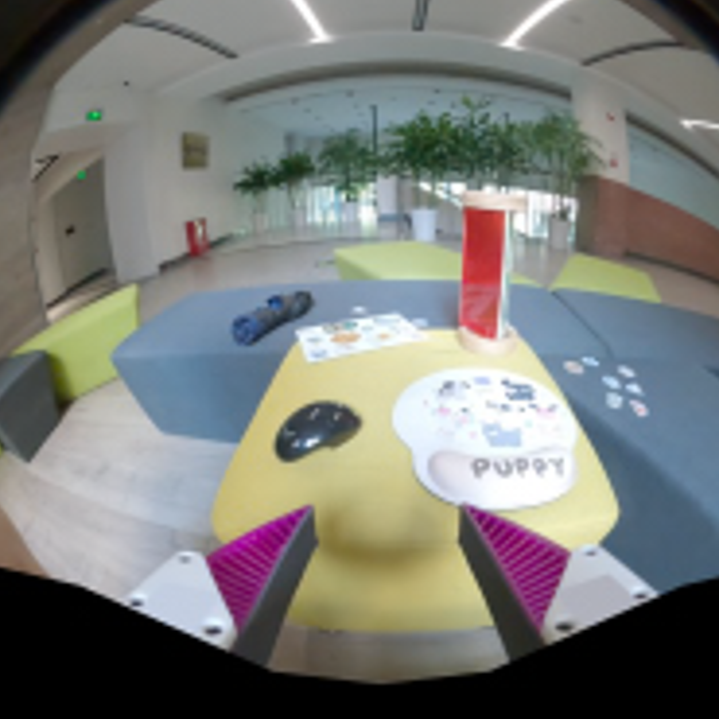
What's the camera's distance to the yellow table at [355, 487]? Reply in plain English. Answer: The estimated depth of the yellow table at [355, 487] from the camera is 12.0 in.
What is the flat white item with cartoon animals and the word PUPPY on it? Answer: A mouse pad
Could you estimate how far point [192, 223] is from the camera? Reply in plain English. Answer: Measured from the camera, point [192, 223] is 182.4 in away.
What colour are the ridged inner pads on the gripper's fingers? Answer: Magenta
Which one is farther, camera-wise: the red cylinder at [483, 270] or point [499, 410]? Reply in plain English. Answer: For the red cylinder at [483, 270] versus point [499, 410], the deeper object is the red cylinder at [483, 270].
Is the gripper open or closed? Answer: The gripper is open.
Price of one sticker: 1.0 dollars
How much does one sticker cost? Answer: 1.0 dollars
